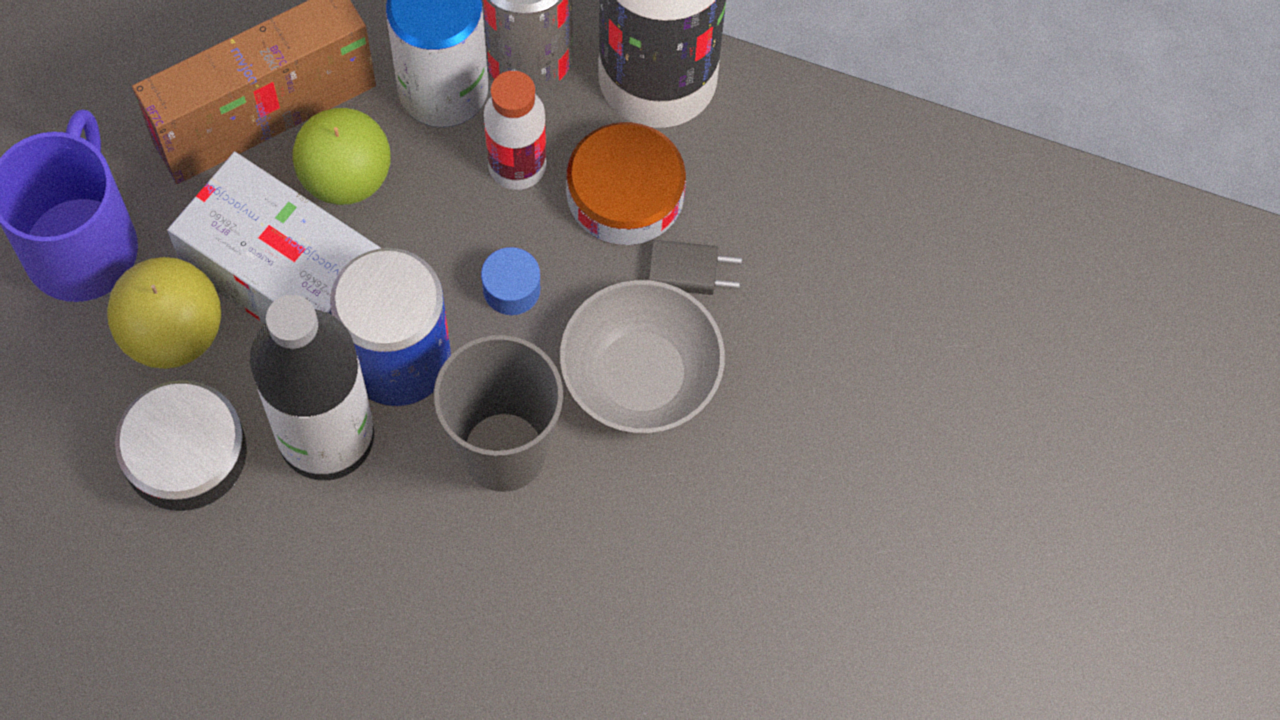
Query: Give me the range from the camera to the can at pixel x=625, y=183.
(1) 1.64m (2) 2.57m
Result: 1
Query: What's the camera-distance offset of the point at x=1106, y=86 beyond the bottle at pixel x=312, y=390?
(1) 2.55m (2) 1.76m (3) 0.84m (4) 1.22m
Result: 4
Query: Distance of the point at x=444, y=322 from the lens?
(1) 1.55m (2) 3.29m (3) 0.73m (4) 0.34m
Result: 1
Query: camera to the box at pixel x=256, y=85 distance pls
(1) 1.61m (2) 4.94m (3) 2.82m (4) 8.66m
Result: 1
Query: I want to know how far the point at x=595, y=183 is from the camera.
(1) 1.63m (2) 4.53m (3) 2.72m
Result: 1
